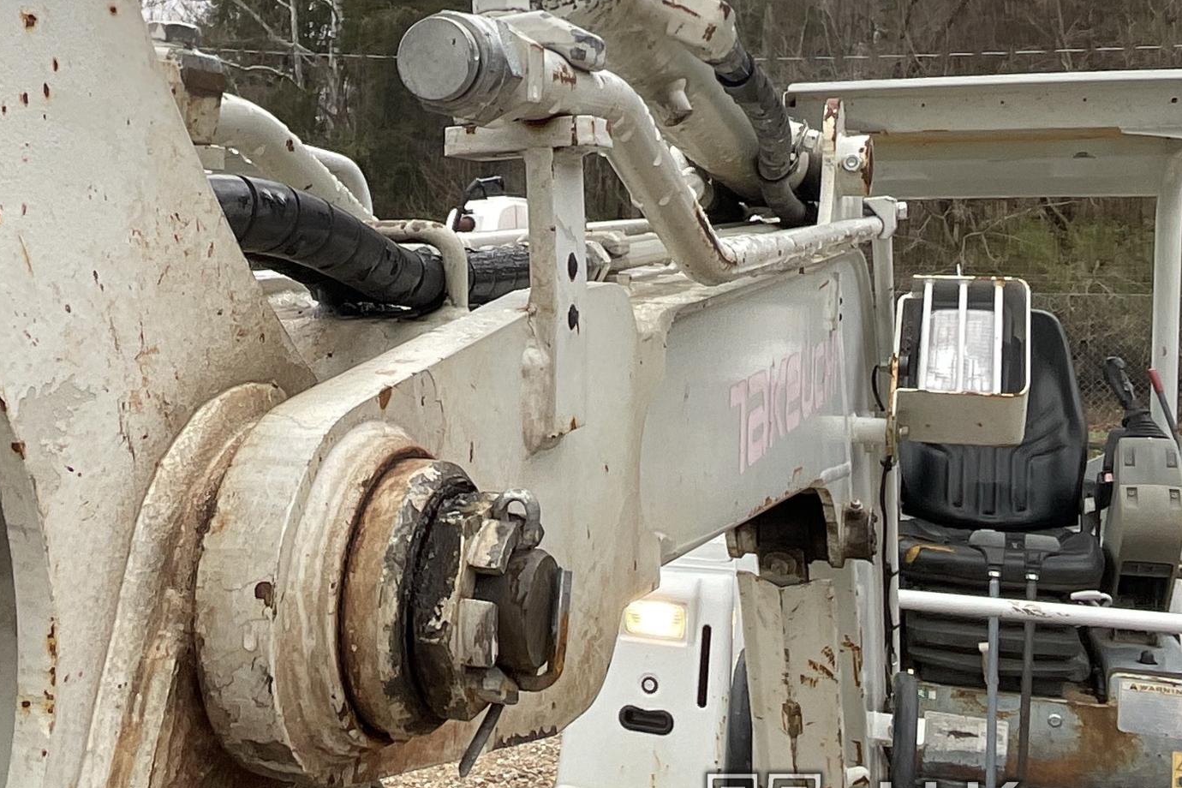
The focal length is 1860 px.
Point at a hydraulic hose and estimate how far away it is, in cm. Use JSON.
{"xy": [353, 251], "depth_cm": 139.3}
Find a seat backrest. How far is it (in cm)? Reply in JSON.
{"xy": [1012, 468], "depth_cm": 384.4}
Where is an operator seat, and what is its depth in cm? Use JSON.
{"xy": [1002, 504], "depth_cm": 382.5}
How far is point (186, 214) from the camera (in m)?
1.21
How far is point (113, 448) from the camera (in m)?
1.17
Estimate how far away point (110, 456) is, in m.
1.17
